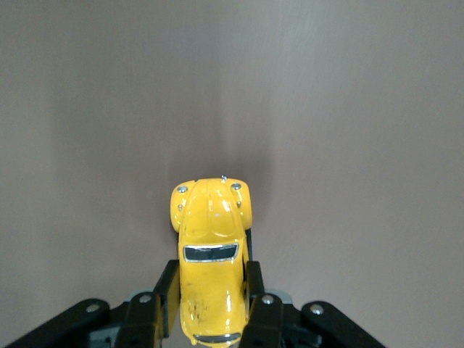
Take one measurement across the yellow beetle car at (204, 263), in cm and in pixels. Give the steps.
Real span: about 3.7 cm
Edges: (180, 266), (248, 259)
Span in the image = sqrt((248 - 180)^2 + (266 - 259)^2) = 68 px
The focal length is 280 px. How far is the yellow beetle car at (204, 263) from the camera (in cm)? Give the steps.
Depth = focal length * real span / span in the image = 280 * 3.7 / 68 = 15.2 cm
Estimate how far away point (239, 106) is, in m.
0.184
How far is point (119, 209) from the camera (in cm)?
18.8
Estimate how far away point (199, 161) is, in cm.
18.6
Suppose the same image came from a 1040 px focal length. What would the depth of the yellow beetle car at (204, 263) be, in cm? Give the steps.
Depth = focal length * real span / span in the image = 1040 * 3.7 / 68 = 56.6 cm
